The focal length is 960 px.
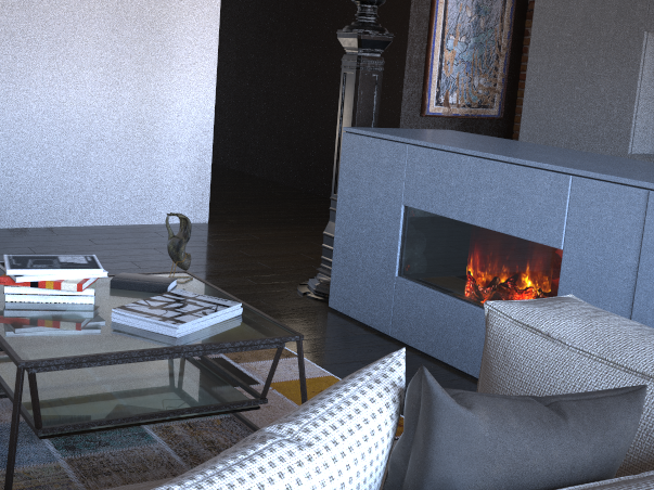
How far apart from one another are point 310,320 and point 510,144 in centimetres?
114

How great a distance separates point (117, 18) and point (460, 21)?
2622 millimetres

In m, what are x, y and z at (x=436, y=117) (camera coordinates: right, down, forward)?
(0.82, -0.95, 7.24)

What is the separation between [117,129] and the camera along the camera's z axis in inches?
233

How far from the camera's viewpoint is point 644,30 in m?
5.71

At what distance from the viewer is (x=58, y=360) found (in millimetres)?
2205

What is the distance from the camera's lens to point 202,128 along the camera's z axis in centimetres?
623

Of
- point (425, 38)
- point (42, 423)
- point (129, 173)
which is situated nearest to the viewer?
point (42, 423)

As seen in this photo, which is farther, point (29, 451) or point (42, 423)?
point (29, 451)

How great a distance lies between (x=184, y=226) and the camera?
3.01 meters

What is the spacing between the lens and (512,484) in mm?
1211

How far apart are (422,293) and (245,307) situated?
3.98 ft

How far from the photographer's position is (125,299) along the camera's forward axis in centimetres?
277

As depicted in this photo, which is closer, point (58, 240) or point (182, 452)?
point (182, 452)

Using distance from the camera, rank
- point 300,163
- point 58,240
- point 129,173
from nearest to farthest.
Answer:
point 58,240 → point 129,173 → point 300,163

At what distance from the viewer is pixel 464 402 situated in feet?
3.87

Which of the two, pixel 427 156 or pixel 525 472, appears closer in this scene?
pixel 525 472

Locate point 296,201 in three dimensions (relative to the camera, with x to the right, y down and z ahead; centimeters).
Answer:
(-24, -35, 764)

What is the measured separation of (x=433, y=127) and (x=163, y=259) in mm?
2820

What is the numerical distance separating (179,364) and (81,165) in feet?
10.7

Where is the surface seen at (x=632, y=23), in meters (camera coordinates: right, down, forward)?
(1.81, -1.32, 5.78)

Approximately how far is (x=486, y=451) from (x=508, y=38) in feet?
21.6

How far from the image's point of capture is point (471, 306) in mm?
3599
